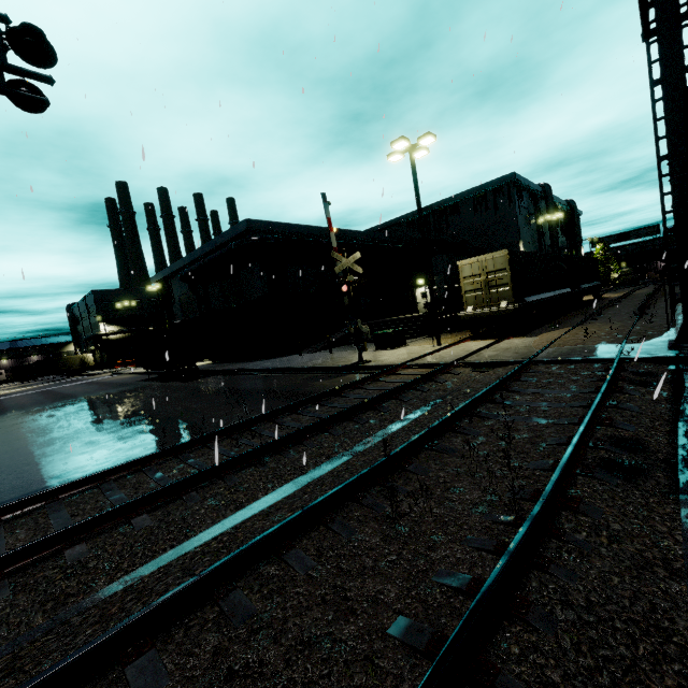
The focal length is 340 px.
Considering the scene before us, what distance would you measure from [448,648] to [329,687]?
0.82 meters

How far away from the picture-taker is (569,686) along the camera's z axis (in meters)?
2.01

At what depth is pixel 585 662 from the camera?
213 centimetres

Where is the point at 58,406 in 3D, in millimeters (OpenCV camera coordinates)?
(-16957, 3736, 20438)

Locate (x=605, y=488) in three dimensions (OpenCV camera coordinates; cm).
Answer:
(290, 160, 381)

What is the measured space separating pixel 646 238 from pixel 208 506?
293 ft

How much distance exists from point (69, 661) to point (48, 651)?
0.78 meters

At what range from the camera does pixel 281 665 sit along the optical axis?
239cm

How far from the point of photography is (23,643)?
122 inches

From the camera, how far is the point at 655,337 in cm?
1075

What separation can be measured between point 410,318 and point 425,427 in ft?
68.6

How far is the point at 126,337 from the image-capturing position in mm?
67375

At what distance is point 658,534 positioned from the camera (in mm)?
3119

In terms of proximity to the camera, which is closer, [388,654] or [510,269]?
[388,654]

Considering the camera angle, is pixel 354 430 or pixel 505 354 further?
pixel 505 354

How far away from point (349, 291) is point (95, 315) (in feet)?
230

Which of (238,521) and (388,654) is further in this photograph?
(238,521)

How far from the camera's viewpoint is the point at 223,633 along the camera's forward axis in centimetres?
272

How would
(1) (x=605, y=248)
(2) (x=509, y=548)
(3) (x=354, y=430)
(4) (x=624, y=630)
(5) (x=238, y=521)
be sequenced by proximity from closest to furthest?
1. (4) (x=624, y=630)
2. (2) (x=509, y=548)
3. (5) (x=238, y=521)
4. (3) (x=354, y=430)
5. (1) (x=605, y=248)

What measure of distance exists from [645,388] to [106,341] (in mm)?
77078

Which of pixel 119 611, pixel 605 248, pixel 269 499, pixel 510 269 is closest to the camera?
pixel 119 611

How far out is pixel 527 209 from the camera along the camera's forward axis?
1812 inches

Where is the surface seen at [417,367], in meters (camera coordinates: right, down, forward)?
(2.79, 0.88, 13.05)
